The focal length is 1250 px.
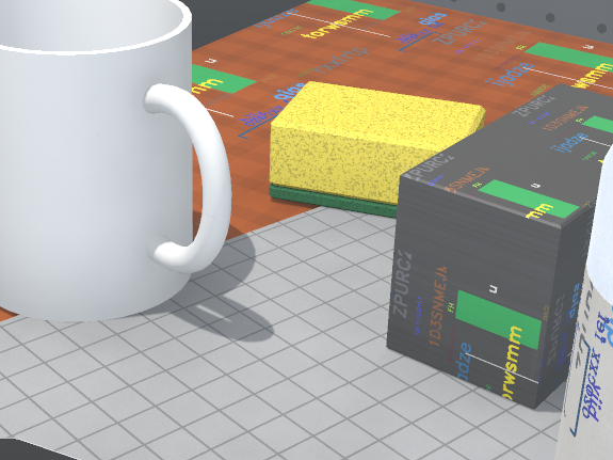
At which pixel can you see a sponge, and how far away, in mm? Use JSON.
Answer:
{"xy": [359, 144], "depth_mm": 537}

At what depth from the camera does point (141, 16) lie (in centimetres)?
48.8

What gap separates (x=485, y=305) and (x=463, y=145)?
0.061 metres

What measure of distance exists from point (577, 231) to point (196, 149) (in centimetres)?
12.9

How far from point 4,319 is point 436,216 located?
0.548ft

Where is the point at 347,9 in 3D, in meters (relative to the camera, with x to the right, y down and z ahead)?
(0.027, -0.145, 0.825)

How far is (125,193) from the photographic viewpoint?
0.445 metres

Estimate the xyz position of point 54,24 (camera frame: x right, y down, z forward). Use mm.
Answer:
(-99, -81, 493)

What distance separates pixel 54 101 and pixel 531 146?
0.167 metres

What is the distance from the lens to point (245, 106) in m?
0.665

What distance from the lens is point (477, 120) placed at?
0.557 meters

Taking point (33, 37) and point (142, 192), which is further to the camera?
point (33, 37)

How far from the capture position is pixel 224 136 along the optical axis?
628mm

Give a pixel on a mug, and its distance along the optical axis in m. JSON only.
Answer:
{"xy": [84, 149], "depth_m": 0.431}

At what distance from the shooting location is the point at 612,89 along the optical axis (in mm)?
709

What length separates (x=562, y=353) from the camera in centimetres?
42.7

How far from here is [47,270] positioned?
1.485ft

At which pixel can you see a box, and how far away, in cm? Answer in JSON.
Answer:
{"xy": [502, 244], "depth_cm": 40.6}
